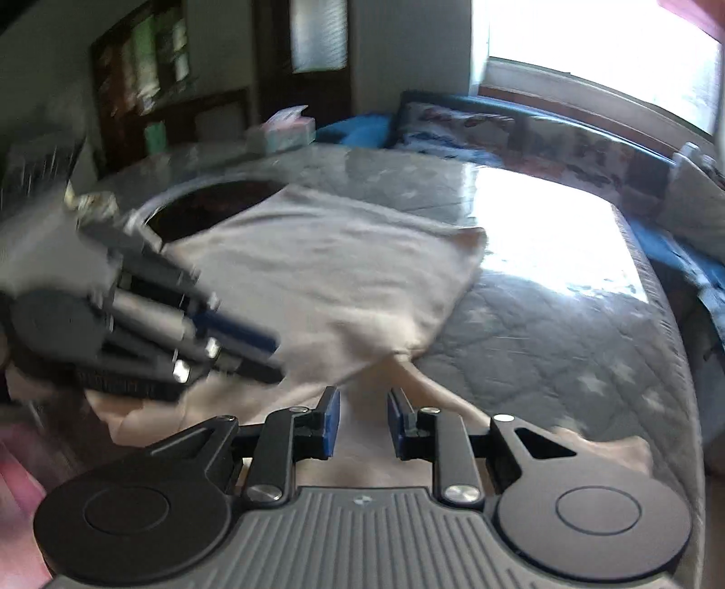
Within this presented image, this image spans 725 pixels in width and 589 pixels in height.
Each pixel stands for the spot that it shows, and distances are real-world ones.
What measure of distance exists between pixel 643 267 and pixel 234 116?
2.97 meters

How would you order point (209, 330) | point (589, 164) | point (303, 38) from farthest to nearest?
point (303, 38) > point (589, 164) > point (209, 330)

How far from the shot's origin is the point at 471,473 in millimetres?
62

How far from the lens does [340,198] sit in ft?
1.40

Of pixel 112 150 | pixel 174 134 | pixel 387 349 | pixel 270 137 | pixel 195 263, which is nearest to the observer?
pixel 387 349

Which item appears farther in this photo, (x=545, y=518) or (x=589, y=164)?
(x=589, y=164)

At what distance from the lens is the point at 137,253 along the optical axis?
16.8 centimetres

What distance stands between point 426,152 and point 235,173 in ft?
4.20

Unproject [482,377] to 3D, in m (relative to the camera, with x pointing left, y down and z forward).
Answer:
(-0.079, 0.042, 0.212)

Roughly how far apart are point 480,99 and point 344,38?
1.02 meters

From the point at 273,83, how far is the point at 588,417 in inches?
116.95

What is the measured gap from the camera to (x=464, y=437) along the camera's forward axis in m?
0.08

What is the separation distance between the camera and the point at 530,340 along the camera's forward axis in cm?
23.6

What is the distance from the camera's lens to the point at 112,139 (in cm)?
308.9

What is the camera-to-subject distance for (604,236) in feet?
1.24

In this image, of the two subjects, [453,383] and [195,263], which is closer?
[453,383]

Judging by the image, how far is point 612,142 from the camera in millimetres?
1268

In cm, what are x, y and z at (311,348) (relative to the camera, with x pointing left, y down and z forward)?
(3.5, 2.3, 22.2)

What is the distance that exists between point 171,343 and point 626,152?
6.886 feet

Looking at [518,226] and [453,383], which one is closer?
[453,383]

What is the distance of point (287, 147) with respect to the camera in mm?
658

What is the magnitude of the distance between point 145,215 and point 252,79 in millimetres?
2431

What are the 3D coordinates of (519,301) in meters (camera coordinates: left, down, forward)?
(-0.135, -0.010, 0.272)
